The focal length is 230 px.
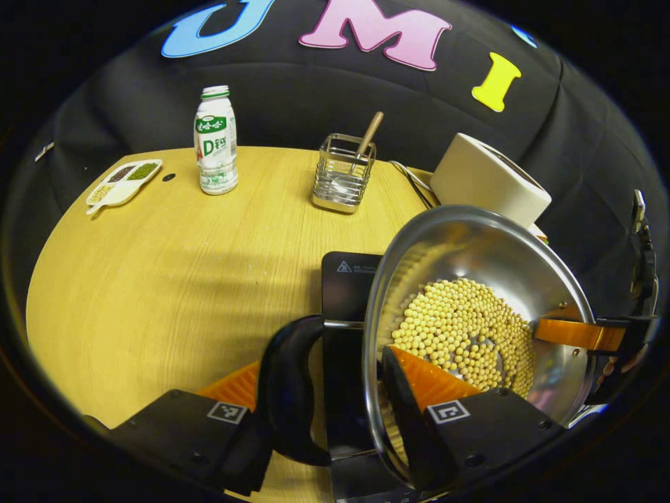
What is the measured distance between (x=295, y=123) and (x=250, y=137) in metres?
0.126

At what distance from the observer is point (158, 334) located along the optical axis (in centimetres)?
15.9

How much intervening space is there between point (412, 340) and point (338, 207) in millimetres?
230

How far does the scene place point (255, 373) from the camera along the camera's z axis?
0.317 feet

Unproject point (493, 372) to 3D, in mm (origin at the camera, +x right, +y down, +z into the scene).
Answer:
(150, 129, 140)

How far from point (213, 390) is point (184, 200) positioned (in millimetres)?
344

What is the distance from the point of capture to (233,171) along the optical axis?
1.026ft

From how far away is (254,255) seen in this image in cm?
25.5

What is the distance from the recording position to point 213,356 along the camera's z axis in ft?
0.537

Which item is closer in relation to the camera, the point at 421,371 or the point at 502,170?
the point at 421,371

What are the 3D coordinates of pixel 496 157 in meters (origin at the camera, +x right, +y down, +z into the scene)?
(0.252, -0.169, 0.252)

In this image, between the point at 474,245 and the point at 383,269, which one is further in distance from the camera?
the point at 474,245

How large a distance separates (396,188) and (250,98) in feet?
1.429

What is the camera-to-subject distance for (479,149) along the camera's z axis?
0.894ft

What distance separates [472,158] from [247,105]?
51.9 cm

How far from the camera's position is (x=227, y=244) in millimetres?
257

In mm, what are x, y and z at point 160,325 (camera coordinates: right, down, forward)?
(-182, 86, 168)

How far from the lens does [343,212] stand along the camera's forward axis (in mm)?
337

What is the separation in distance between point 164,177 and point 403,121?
595mm

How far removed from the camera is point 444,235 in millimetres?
189

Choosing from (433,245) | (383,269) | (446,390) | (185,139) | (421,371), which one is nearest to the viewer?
(446,390)

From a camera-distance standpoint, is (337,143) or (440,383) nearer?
(440,383)

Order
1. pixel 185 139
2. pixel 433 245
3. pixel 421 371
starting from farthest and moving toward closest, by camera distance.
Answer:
pixel 185 139 > pixel 433 245 > pixel 421 371
